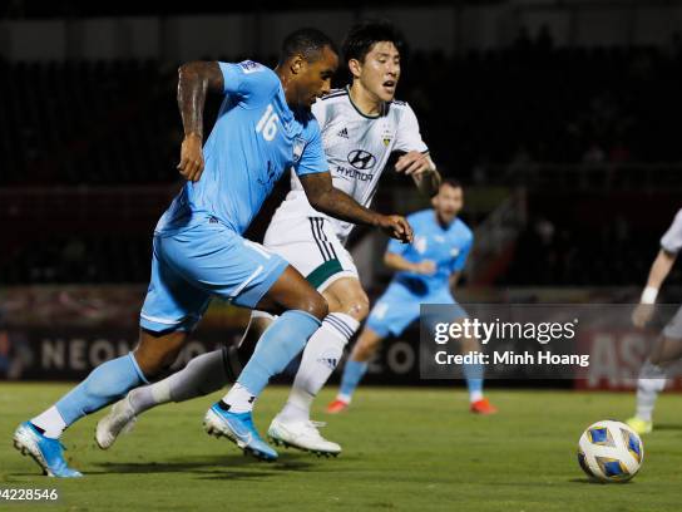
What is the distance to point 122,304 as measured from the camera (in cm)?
4083

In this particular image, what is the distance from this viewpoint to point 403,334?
38559 mm

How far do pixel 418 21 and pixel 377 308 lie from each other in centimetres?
3126

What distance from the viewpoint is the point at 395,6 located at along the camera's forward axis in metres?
58.9

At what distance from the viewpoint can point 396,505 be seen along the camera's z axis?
11.8 meters

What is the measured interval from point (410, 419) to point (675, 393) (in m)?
12.7

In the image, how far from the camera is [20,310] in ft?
136

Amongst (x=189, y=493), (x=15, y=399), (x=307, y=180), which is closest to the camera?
(x=189, y=493)

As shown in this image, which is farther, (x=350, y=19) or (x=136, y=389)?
(x=350, y=19)

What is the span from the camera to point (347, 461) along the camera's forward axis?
16.3m

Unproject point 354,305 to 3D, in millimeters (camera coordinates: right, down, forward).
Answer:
(80, 301, 16390)

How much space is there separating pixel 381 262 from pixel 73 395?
28.8m

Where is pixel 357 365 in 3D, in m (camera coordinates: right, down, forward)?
(0.17, 1.11, 27.31)

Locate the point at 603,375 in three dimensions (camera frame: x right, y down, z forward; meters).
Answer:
(3.65, 1.66, 37.49)

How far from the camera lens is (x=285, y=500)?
1202 centimetres

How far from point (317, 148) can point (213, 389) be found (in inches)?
66.2

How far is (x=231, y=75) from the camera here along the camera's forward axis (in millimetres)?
13268

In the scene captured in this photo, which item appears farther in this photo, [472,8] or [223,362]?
[472,8]

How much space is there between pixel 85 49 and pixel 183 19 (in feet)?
8.05

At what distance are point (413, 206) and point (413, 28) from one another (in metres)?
16.3

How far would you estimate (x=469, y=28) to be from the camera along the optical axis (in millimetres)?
57553

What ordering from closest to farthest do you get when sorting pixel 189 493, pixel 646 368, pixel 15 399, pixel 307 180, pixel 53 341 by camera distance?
pixel 189 493 → pixel 307 180 → pixel 646 368 → pixel 15 399 → pixel 53 341

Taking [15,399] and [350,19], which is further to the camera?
[350,19]
